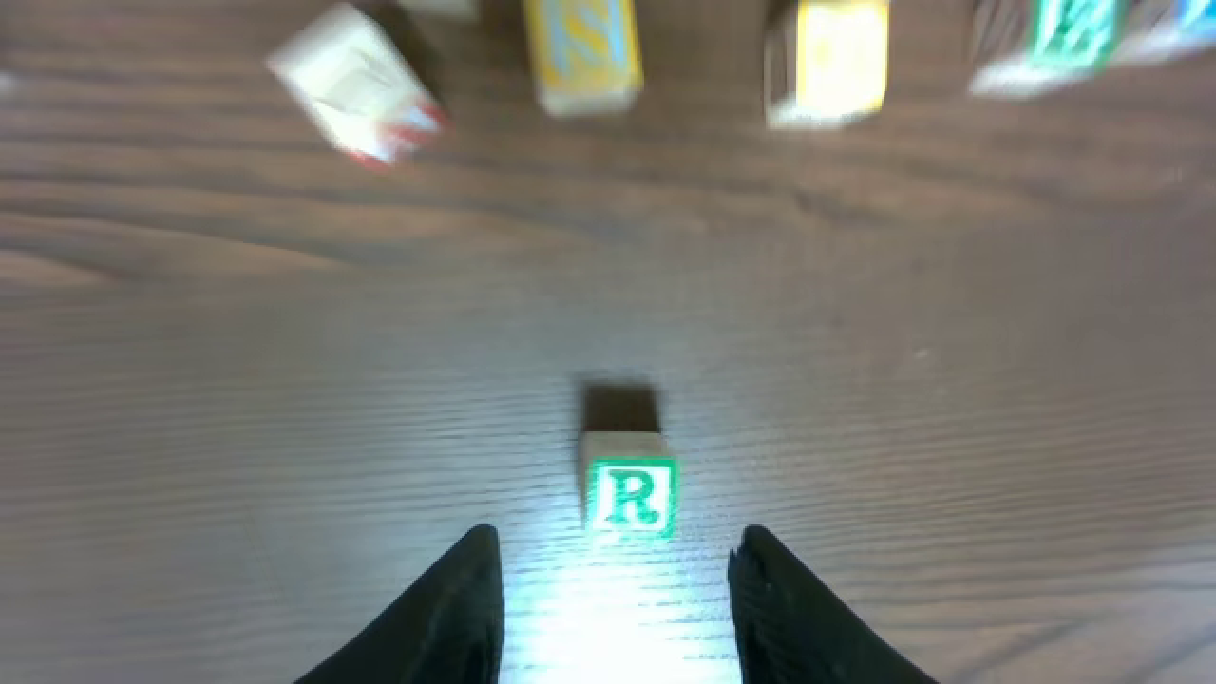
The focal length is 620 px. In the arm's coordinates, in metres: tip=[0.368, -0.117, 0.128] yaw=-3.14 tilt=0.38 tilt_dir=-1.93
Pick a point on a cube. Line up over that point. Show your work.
Cube: at (344, 73)
Going straight down, the gripper lands at: (560, 395)
Offset right in the image ≈ -0.064 m
Offset up in the image ≈ 0.101 m
Image right, in the arm's axes = (cos(yaw), sin(yaw)) = (cos(-3.14), sin(-3.14)) = (-1.000, -0.002)
Image up, in the arm's axes = (-sin(yaw), cos(yaw)) = (0.002, -1.000)
Move = offset right × image right + offset up × image up = -0.064 × (-1.000, -0.002) + 0.101 × (0.002, -1.000) = (0.064, -0.101) m
Goal = tip + move = (0.368, -0.117) + (0.064, -0.101) = (0.432, -0.218) m
Distance to move = √(0.064² + (-0.101)²) = 0.120 m
Lined up to begin with (within 0.02 m)? 0.120 ≥ 0.02, so no
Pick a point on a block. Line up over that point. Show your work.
Block: at (580, 29)
Going straight down, the gripper lands at: (560, 395)
Offset right in the image ≈ 0.004 m
Offset up in the image ≈ 0.116 m
Image right, in the arm's axes = (cos(yaw), sin(yaw)) = (cos(-3.14), sin(-3.14)) = (-1.000, -0.002)
Image up, in the arm's axes = (-sin(yaw), cos(yaw)) = (0.002, -1.000)
Move = offset right × image right + offset up × image up = 0.004 × (-1.000, -0.002) + 0.116 × (0.002, -1.000) = (-0.004, -0.116) m
Goal = tip + move = (0.368, -0.117) + (-0.004, -0.116) = (0.364, -0.233) m
Distance to move = √((-0.004)² + (-0.116)²) = 0.116 m
Lined up to begin with (within 0.02 m)? 0.116 ≥ 0.02, so no
